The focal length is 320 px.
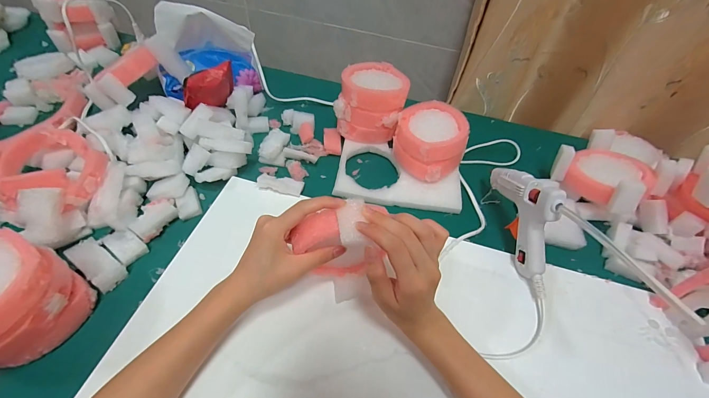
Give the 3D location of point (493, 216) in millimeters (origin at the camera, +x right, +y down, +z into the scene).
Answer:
(196, 24, 451)

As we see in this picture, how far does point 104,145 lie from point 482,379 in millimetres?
519

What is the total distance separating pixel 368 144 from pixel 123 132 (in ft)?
1.18

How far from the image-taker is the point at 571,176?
45.1cm

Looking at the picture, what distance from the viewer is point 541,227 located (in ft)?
1.19

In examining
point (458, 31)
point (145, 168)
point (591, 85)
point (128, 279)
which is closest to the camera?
point (128, 279)

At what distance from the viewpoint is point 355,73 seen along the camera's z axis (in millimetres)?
476

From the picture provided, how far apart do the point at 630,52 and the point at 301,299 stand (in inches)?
22.86

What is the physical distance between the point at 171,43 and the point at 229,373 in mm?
469

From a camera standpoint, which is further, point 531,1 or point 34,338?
point 531,1

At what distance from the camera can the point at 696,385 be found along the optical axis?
12.84 inches

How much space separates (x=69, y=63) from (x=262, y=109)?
1.190ft

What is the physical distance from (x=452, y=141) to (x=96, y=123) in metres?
0.50

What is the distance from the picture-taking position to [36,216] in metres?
0.34

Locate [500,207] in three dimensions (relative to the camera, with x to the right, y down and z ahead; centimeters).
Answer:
(20.9, 1.3, 46.0)

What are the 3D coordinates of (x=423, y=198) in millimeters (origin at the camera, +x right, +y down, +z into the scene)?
(97, 0, 450)

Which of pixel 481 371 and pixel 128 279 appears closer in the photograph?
pixel 481 371

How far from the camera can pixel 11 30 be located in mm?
633

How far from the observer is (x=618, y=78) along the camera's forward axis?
0.50 metres

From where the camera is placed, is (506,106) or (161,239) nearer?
(161,239)

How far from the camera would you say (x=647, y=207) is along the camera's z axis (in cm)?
43.3

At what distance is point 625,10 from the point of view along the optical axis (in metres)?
0.45

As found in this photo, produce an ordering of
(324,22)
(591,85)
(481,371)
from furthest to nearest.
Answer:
(324,22)
(591,85)
(481,371)
